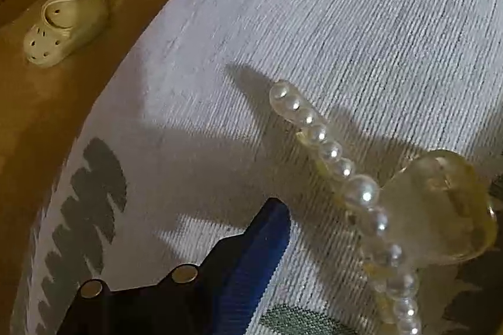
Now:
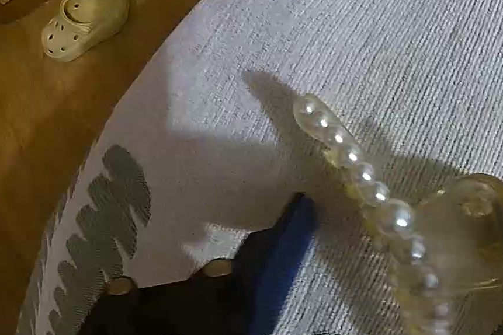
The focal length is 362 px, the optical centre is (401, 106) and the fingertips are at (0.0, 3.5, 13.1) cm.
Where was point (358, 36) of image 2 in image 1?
[309, 24]
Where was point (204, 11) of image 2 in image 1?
[173, 9]
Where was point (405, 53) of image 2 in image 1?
[352, 38]
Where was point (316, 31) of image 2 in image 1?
[270, 21]
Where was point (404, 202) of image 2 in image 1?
[367, 176]
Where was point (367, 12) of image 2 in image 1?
[318, 1]
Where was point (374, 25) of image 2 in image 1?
[324, 13]
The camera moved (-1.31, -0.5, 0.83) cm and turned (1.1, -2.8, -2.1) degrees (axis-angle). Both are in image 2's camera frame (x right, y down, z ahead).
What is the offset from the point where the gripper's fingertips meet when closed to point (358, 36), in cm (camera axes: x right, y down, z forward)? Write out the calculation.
In image 1: (309, 24)
Lens distortion: too large to triangulate
Estimated depth ≈ 13.7 cm
Right of the camera = (x - centre x) * depth / focal length = (358 - 401) * 13.7 / 362 = -1.6 cm
Down from the camera = (y - centre y) * depth / focal length = (36 - 106) * 13.7 / 362 = -2.6 cm
Offset = (right, down, depth) - fingertips = (-1.6, -2.6, 13.7) - (0.0, 3.5, 13.1) = (-1.6, -6.1, 0.6) cm
Between the fingers? no
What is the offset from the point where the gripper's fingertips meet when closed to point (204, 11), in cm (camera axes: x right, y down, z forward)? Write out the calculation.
In image 1: (173, 9)
Lens distortion: too large to triangulate
Estimated depth ≈ 15.1 cm
Right of the camera ≈ -9.5 cm
Down from the camera ≈ -4.6 cm
Offset = (right, down, depth) - fingertips = (-9.5, -4.6, 15.1) - (0.0, 3.5, 13.1) = (-9.5, -8.1, 2.0) cm
Between the fingers? no
